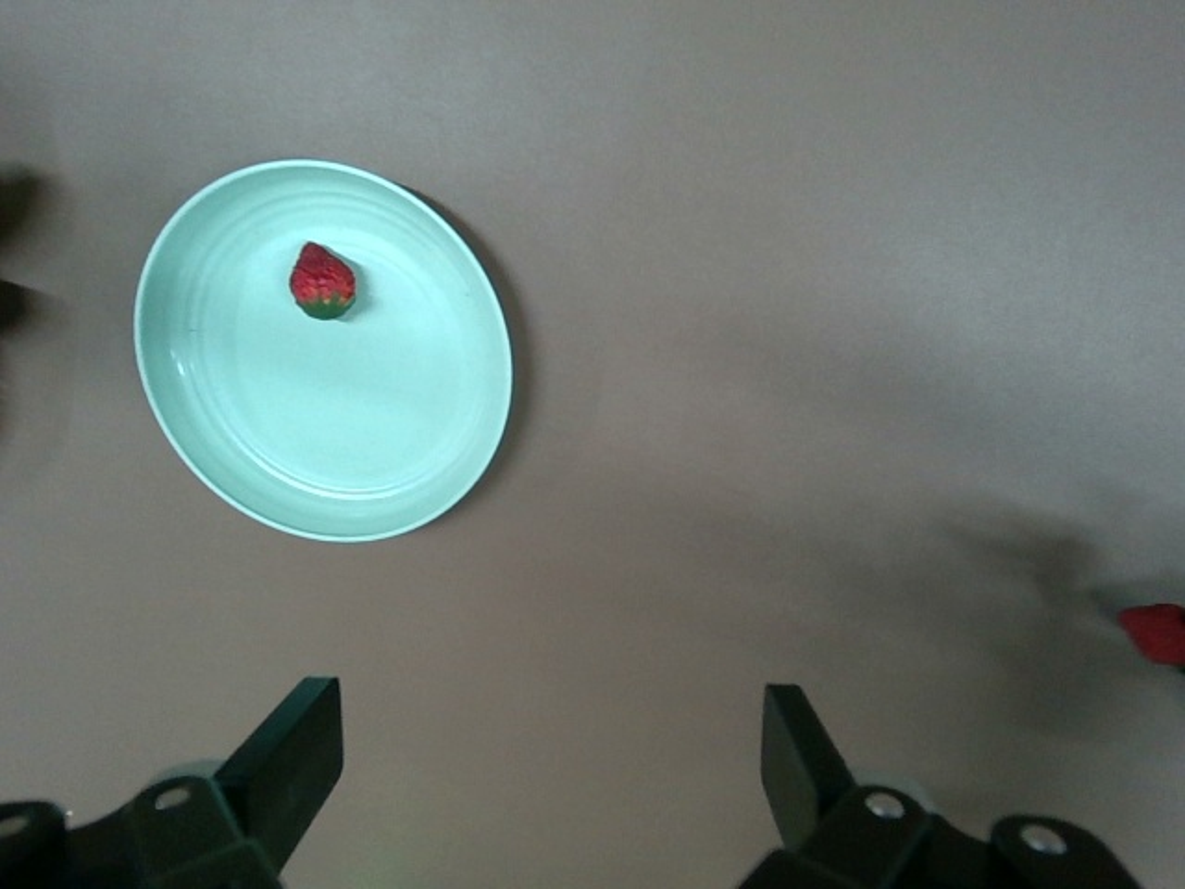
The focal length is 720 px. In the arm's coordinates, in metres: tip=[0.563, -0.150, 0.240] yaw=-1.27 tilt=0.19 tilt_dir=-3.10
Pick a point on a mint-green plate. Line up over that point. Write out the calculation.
Mint-green plate: at (347, 426)
Spot straight below the gripper: (601, 445)
Error right in the picture ≈ -0.142 m
Error up in the picture ≈ 0.013 m
Picture right, in the arm's axes = (cos(yaw), sin(yaw)) = (cos(-1.27), sin(-1.27)) = (0.296, -0.955)
Picture up, in the arm's axes = (-sin(yaw), cos(yaw)) = (0.955, 0.296)
Move = error right × picture right + error up × picture up = -0.142 × (0.296, -0.955) + 0.013 × (0.955, 0.296) = (-0.030, 0.139) m
New position = tip + move = (0.563, -0.150) + (-0.030, 0.139) = (0.533, -0.011) m
Length of the move = √((-0.030)² + 0.139²) = 0.142 m
Lined up already (within 0.02 m)? 0.142 ≥ 0.02, so no
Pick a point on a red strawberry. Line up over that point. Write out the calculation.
Red strawberry: at (323, 278)
Spot straight below the gripper: (601, 445)
Error right in the picture ≈ -0.133 m
Error up in the picture ≈ 0.094 m
Picture right, in the arm's axes = (cos(yaw), sin(yaw)) = (cos(-1.27), sin(-1.27)) = (0.296, -0.955)
Picture up, in the arm's axes = (-sin(yaw), cos(yaw)) = (0.955, 0.296)
Move = error right × picture right + error up × picture up = -0.133 × (0.296, -0.955) + 0.094 × (0.955, 0.296) = (0.050, 0.155) m
New position = tip + move = (0.563, -0.150) + (0.050, 0.155) = (0.613, 0.005) m
Length of the move = √(0.050² + 0.155²) = 0.163 m
Lined up already (within 0.02 m)? 0.163 ≥ 0.02, so no
